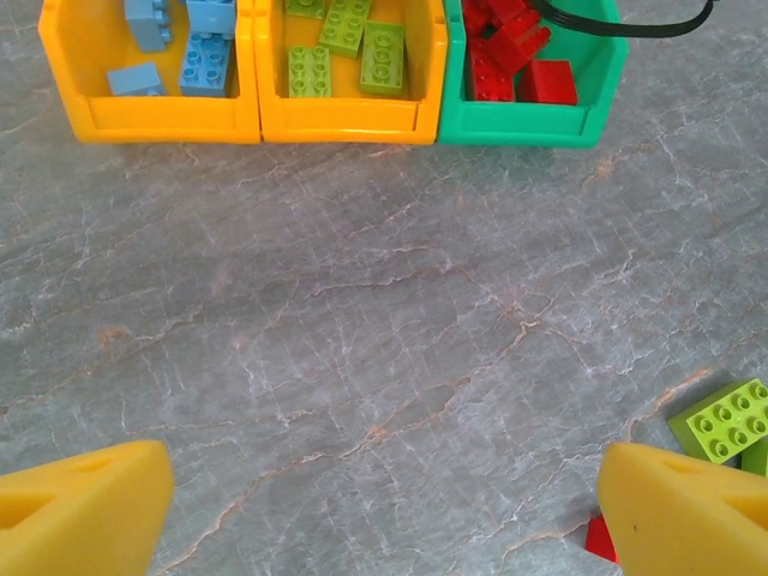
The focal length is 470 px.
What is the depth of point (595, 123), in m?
0.335
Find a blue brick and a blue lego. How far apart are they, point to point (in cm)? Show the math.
Blue brick: pixel (148, 18), depth ≈ 33.6 cm
Blue lego: pixel (207, 75), depth ≈ 33.4 cm
Difference across the image ≈ 6.0 cm
Depth difference = 33.6 - 33.4 = 0.2 cm
Distance = √(difference across the image² + depth difference²) = √(6.0² + 0.2²) = 6.0 cm
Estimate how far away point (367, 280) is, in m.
0.327
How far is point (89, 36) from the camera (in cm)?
30.9
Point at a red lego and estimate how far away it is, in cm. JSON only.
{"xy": [492, 84], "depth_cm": 36.0}
